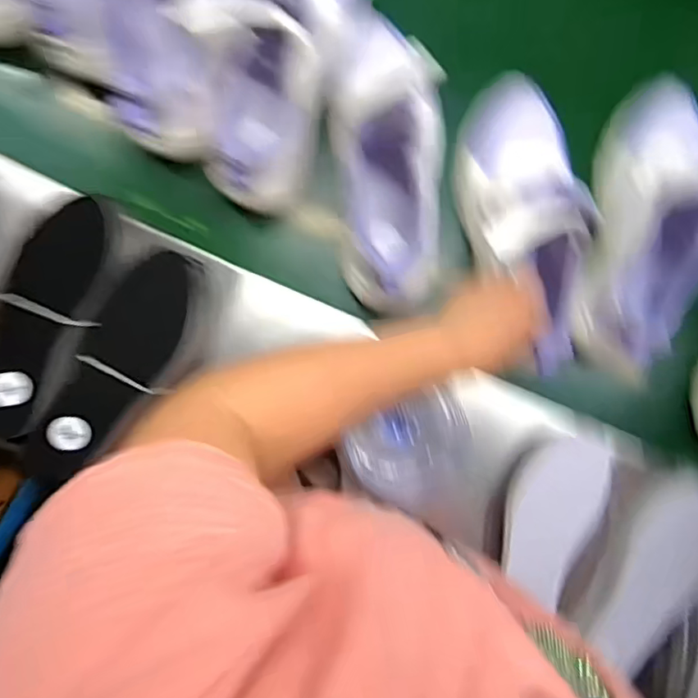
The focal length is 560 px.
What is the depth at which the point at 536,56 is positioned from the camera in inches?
32.71

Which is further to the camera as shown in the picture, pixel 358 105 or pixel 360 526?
pixel 358 105

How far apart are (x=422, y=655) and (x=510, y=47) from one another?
2.946ft

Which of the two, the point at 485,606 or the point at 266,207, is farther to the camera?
the point at 266,207

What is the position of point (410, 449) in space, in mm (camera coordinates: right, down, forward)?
(60, 98, 525)

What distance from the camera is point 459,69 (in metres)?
0.923

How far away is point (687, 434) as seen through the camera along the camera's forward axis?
555mm

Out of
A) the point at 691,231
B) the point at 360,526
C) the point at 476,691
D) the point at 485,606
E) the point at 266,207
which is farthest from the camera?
the point at 266,207

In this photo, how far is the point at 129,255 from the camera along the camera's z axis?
520mm

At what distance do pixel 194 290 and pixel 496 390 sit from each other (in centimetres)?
29.6

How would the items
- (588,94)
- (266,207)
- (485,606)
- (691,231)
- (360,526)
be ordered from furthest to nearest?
(588,94) > (266,207) > (691,231) > (360,526) > (485,606)

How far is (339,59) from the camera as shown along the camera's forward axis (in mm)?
506

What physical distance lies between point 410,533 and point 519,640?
0.072 m

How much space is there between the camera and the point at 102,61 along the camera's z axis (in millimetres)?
516

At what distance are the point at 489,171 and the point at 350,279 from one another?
162 millimetres

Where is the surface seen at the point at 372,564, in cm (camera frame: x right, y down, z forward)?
(1.0, 9.2, 23.2)

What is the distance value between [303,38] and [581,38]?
514mm

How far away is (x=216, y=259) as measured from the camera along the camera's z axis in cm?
53.7

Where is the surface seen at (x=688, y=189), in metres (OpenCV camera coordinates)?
(0.293, -0.137, 0.465)

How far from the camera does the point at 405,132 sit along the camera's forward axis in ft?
1.485

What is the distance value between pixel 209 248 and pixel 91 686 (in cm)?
46.2

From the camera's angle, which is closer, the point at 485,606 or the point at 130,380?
the point at 485,606

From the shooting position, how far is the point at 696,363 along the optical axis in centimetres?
55.5
